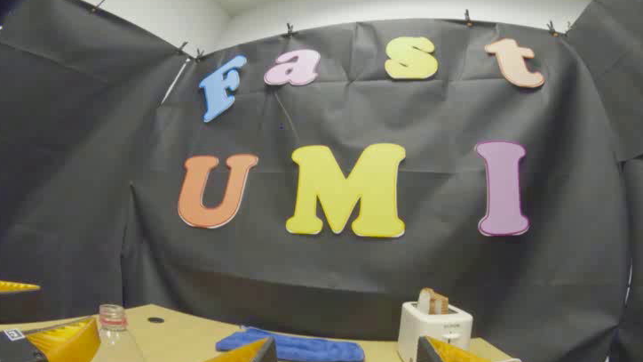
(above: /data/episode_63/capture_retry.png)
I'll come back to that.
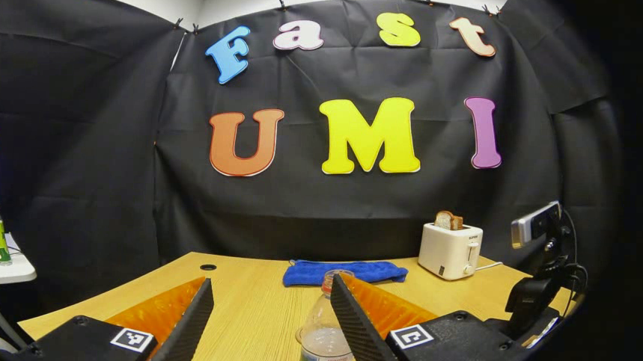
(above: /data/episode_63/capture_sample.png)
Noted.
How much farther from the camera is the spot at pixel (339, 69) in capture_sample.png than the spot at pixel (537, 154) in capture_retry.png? 17.8 cm
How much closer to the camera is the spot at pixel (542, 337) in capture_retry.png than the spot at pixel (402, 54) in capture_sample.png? 32.5 cm
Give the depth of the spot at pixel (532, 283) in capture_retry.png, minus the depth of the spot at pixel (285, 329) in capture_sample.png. 22.1 cm
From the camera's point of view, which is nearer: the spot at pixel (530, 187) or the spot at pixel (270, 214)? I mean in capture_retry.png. The spot at pixel (530, 187)
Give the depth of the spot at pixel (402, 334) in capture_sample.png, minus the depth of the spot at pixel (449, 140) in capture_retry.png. -70.4 cm
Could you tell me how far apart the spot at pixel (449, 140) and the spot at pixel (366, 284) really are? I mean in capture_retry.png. About 53.4 cm
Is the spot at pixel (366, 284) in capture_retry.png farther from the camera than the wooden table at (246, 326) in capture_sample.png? Yes
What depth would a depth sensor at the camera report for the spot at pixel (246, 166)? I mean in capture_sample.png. About 78.4 cm
